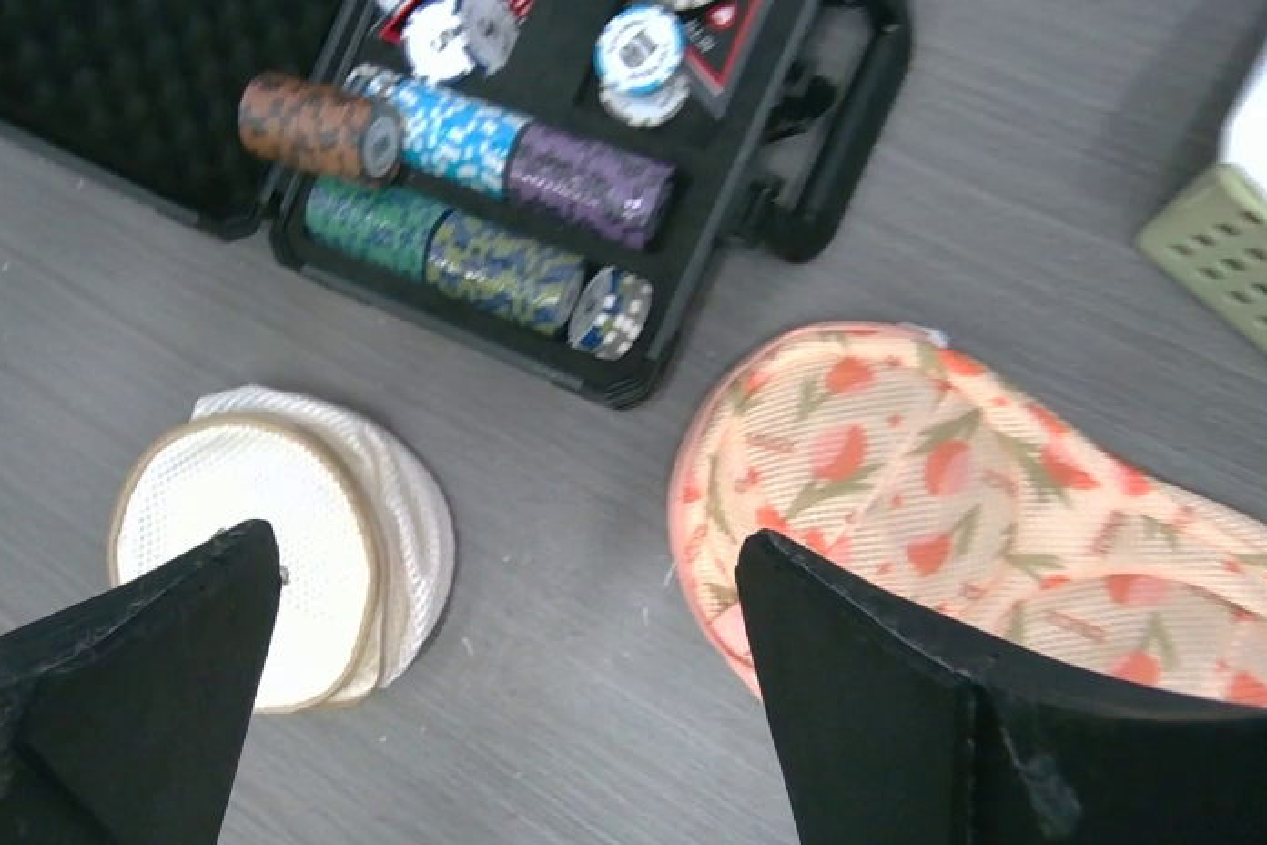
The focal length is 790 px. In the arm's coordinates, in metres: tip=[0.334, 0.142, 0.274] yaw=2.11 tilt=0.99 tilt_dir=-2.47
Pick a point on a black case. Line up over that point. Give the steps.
Black case: at (104, 81)
Spot straight below the gripper: (614, 533)
Error right in the image ≈ -0.237 m
Error up in the image ≈ 0.220 m
Image right, in the arm's axes = (cos(yaw), sin(yaw)) = (cos(2.11), sin(2.11)) = (-0.513, 0.858)
Image up, in the arm's axes = (-sin(yaw), cos(yaw)) = (-0.858, -0.513)
Move = error right * image right + error up * image up = -0.237 * (-0.513, 0.858) + 0.220 * (-0.858, -0.513) = (-0.067, -0.316) m
Target = tip + move = (0.334, 0.142) + (-0.067, -0.316) = (0.267, -0.174) m
Distance to move = sqrt((-0.067)^2 + (-0.316)^2) = 0.323 m
Lined up before moving (within 0.02 m)? 0.323 >= 0.02, so no
